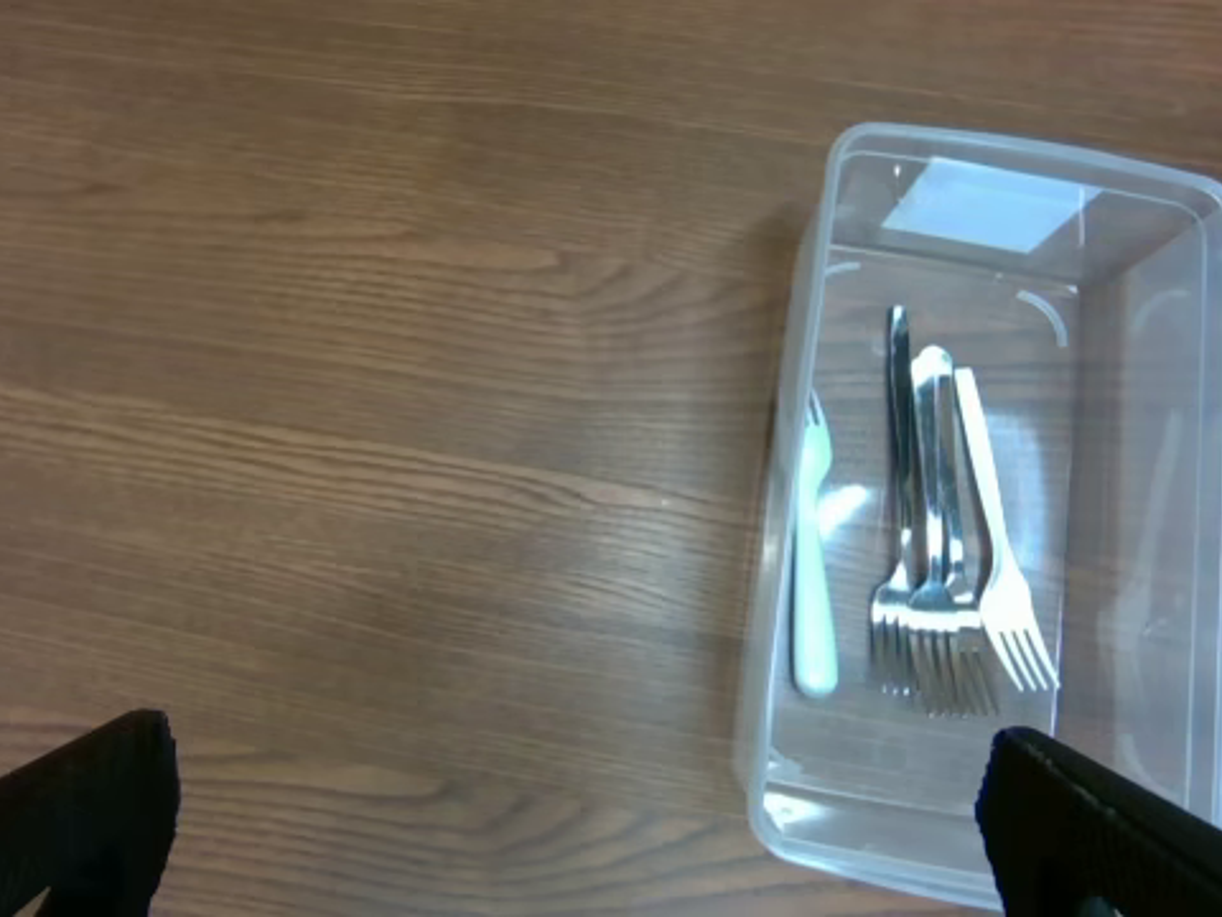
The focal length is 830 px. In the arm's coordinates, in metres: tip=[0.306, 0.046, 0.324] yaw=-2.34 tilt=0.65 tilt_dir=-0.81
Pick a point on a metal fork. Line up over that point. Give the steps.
Metal fork: pixel (1006, 597)
Going straight down, the gripper lands at: (561, 653)
Gap right in the picture ~ 0.226 m
Gap up in the picture ~ 0.028 m
Picture right, in the arm's axes = (cos(yaw), sin(yaw)) = (cos(-2.34), sin(-2.34)) = (-0.696, -0.718)
Picture up, in the arm's axes = (-sin(yaw), cos(yaw)) = (0.718, -0.696)
Move = gap right * picture right + gap up * picture up = 0.226 * (-0.696, -0.718) + 0.028 * (0.718, -0.696) = (-0.137, -0.182) m
New position = tip + move = (0.306, 0.046) + (-0.137, -0.182) = (0.169, -0.136) m
Distance to move = sqrt((-0.137)**2 + (-0.182)**2) = 0.228 m
Lined up already (within 0.02 m)? 0.228 >= 0.02, so no
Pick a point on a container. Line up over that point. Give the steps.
Container: pixel (1057, 258)
Going straight down, the gripper lands at: (561, 653)
Gap right in the picture ~ 0.261 m
Gap up in the picture ~ 0.206 m
Picture right, in the arm's axes = (cos(yaw), sin(yaw)) = (cos(-2.34), sin(-2.34)) = (-0.696, -0.718)
Picture up, in the arm's axes = (-sin(yaw), cos(yaw)) = (0.718, -0.696)
Move = gap right * picture right + gap up * picture up = 0.261 * (-0.696, -0.718) + 0.206 * (0.718, -0.696) = (-0.034, -0.331) m
New position = tip + move = (0.306, 0.046) + (-0.034, -0.331) = (0.272, -0.285) m
Distance to move = sqrt((-0.034)**2 + (-0.331)**2) = 0.333 m
Lined up already (within 0.02 m)? 0.333 >= 0.02, so no
